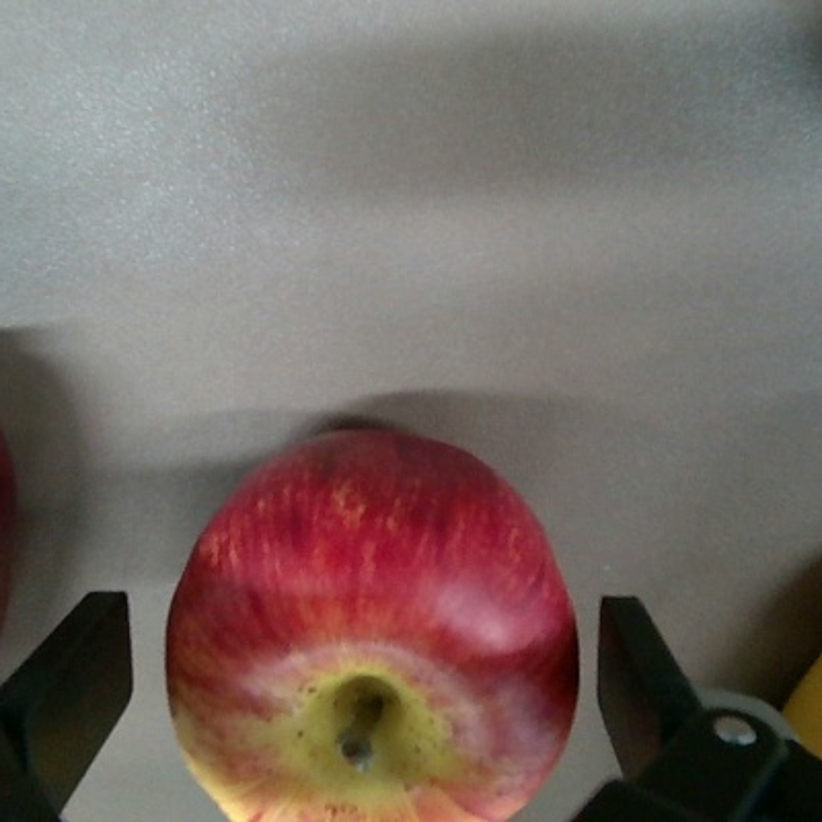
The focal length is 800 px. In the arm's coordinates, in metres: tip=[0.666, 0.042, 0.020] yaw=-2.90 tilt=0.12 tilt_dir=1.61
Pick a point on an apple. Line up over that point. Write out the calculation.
Apple: at (372, 662)
Where the gripper would land: (363, 638)
Error right in the image: about 0.006 m
Error up in the image: about 0.022 m (as if seen from straight overhead; perspective puts the point's pixel below the landing spot)
Image right, in the arm's axes = (cos(yaw), sin(yaw)) = (cos(-2.90), sin(-2.90)) = (-0.971, -0.239)
Image up, in the arm's axes = (-sin(yaw), cos(yaw)) = (0.239, -0.971)
Move = error right * image right + error up * image up = 0.006 * (-0.971, -0.239) + 0.022 * (0.239, -0.971) = (-0.001, -0.023) m
New position = tip + move = (0.666, 0.042) + (-0.001, -0.023) = (0.665, 0.019) m
Length of the move = sqrt((-0.001)^2 + (-0.023)^2) = 0.023 m
Lined up to begin with (within 0.02 m)? 0.023 >= 0.02, so no
